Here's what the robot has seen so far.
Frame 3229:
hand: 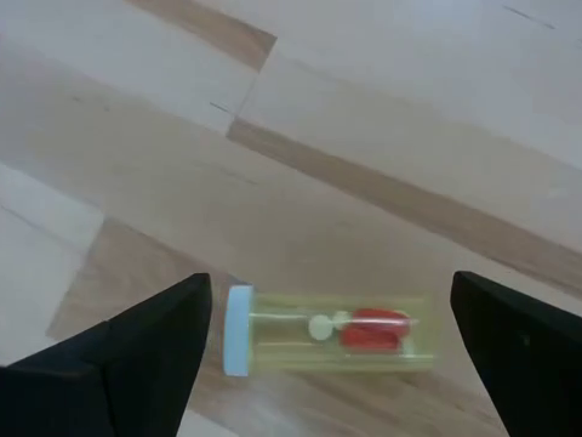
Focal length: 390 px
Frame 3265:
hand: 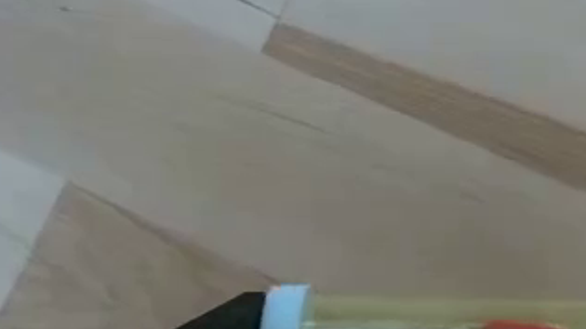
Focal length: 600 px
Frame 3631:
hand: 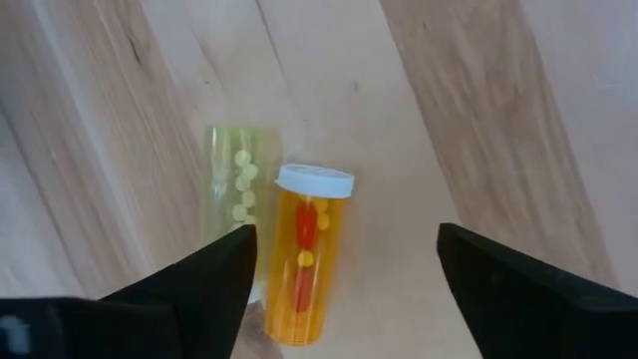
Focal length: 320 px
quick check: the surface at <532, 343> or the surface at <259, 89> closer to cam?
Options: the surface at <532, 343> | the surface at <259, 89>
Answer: the surface at <532, 343>
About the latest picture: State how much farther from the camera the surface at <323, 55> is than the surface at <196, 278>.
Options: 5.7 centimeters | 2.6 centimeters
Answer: 5.7 centimeters
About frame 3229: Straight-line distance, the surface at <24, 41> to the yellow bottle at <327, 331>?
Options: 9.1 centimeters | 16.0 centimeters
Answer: 16.0 centimeters
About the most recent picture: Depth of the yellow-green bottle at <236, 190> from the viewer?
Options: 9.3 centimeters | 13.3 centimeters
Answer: 13.3 centimeters
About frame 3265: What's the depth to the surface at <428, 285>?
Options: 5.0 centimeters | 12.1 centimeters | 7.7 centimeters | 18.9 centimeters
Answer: 12.1 centimeters
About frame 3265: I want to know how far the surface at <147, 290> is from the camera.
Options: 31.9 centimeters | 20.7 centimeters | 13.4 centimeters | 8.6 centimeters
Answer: 13.4 centimeters
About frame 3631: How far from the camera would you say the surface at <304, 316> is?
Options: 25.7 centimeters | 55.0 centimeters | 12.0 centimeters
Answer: 12.0 centimeters
